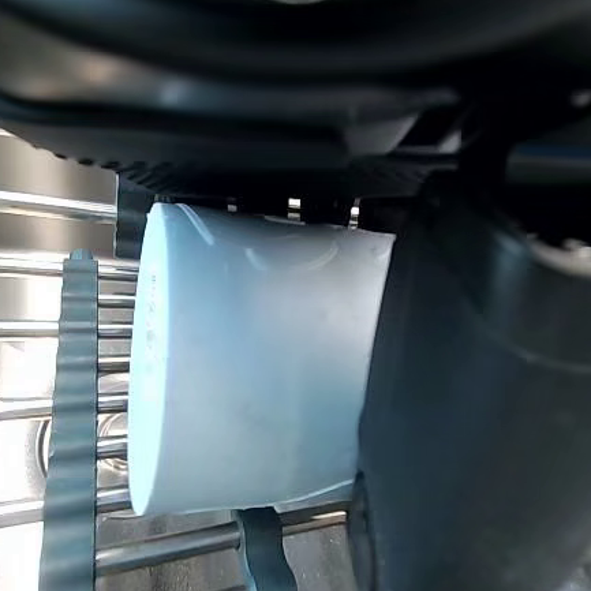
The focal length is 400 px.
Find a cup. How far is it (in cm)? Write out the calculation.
Location: (257, 309)
Opposite edges: (230, 508), (271, 219)
Size in pixels = √((271 − 230)² + (508 − 219)²) = 292 px
Actual size ≈ 5.7 cm
Distance = focal length × actual size / size in pixels = 400 × 5.7 / 292 = 7.8 cm
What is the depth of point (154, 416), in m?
0.074
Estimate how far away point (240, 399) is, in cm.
7.1
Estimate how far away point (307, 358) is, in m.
0.073
